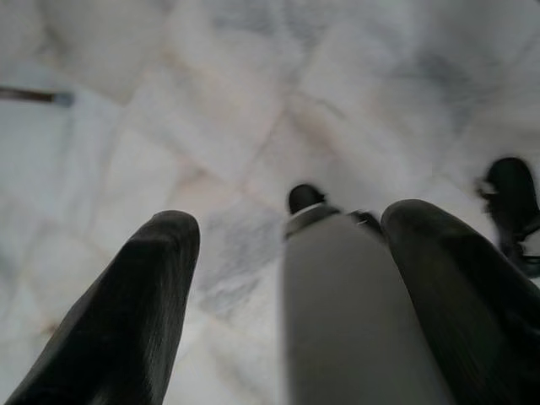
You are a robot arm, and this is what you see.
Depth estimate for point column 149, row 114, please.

0.629 metres.

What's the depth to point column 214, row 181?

0.625 metres.

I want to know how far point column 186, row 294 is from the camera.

0.091 metres.

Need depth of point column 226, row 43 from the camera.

0.588 metres.

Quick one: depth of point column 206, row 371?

0.676 metres.

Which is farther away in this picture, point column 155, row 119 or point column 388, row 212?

Point column 155, row 119.

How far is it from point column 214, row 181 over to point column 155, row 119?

0.159 metres.

